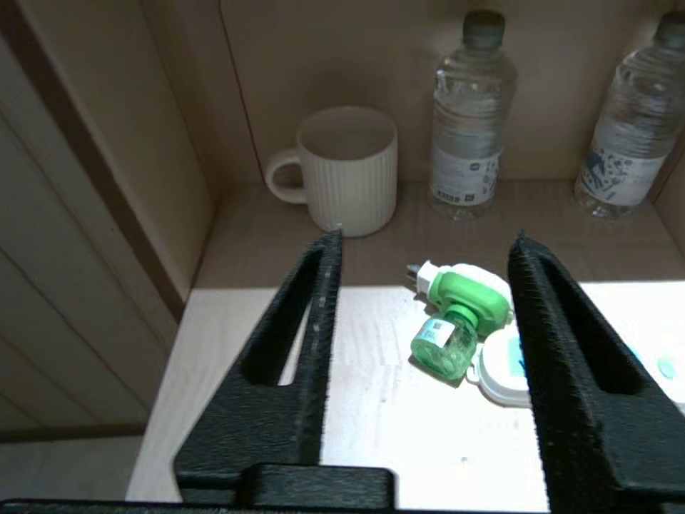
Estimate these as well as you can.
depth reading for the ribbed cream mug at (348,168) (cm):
39.2
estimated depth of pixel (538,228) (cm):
44.8
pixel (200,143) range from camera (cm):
45.4
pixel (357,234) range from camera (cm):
44.7
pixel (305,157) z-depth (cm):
40.1
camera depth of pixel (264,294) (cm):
41.5
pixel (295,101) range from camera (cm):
44.8
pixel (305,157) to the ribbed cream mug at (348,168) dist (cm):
3.9
